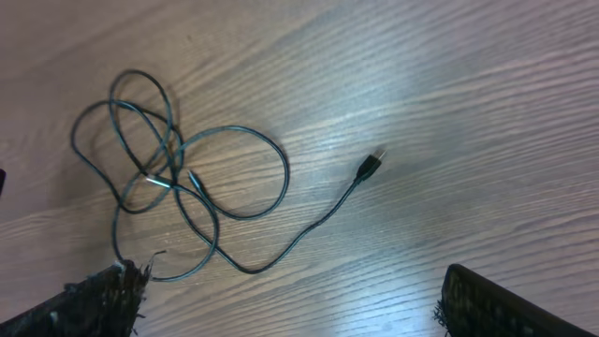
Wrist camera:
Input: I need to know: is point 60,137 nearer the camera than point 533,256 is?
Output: no
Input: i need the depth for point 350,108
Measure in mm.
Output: 349 millimetres
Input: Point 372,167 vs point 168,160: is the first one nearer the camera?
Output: yes
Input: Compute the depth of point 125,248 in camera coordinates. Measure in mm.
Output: 441 millimetres
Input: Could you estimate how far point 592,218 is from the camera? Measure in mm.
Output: 304 millimetres
